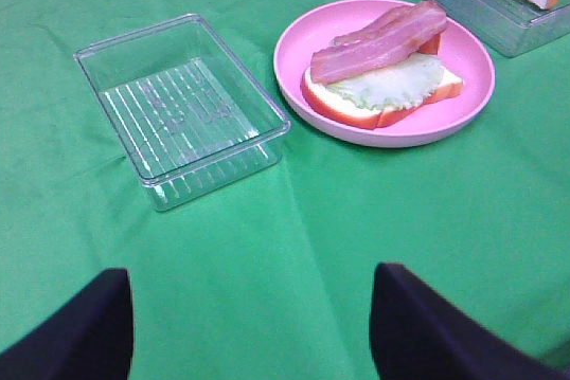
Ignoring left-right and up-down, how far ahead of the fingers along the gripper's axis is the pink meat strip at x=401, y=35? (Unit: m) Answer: 0.409
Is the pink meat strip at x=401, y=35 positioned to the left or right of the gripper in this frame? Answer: right
